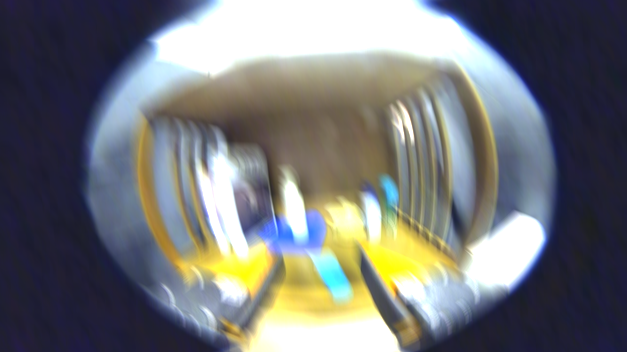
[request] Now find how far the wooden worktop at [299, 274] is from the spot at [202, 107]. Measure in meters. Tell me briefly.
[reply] About 0.411 meters.
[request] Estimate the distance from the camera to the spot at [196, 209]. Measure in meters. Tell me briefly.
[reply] Maybe 0.303 meters.
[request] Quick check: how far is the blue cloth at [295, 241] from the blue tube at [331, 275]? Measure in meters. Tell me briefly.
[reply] 0.156 meters or so.
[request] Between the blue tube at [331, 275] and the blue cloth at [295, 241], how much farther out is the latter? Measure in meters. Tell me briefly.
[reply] 0.135 meters.
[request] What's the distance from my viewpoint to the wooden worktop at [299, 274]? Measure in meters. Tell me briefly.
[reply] Estimated at 0.247 meters.
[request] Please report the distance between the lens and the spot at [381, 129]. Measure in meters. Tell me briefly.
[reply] Close to 0.458 meters.
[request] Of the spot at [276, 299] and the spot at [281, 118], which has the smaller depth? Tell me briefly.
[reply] The spot at [276, 299] is closer.
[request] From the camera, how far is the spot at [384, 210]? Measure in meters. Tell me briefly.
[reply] I'd say 0.403 meters.
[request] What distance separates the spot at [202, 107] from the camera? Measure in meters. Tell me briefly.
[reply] Roughly 0.218 meters.
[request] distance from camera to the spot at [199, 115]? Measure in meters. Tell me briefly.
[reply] I'd estimate 0.248 meters.
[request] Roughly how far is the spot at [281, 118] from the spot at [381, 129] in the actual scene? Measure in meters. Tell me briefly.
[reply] Around 0.310 meters.
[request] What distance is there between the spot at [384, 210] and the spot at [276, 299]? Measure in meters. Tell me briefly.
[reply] Roughly 0.355 meters.
